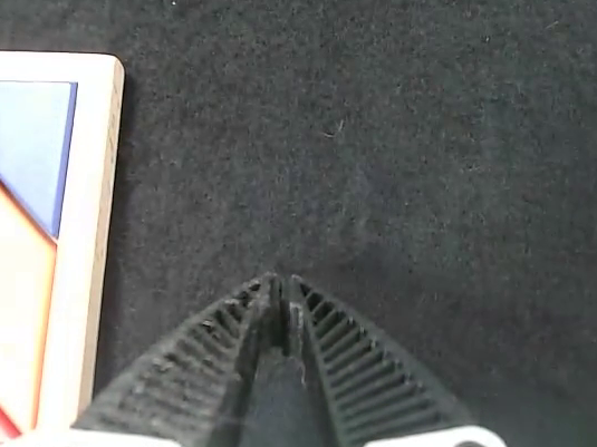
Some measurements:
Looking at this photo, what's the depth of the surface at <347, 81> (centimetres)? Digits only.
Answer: 15.9
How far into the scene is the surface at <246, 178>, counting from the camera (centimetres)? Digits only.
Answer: 15.4
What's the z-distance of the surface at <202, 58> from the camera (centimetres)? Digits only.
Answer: 16.1
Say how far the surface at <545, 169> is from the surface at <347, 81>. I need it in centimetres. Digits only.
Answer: 6.6
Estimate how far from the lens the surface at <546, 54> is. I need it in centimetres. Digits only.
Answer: 16.0
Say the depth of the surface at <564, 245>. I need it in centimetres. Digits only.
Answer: 14.9
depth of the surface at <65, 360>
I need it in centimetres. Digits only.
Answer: 14.2
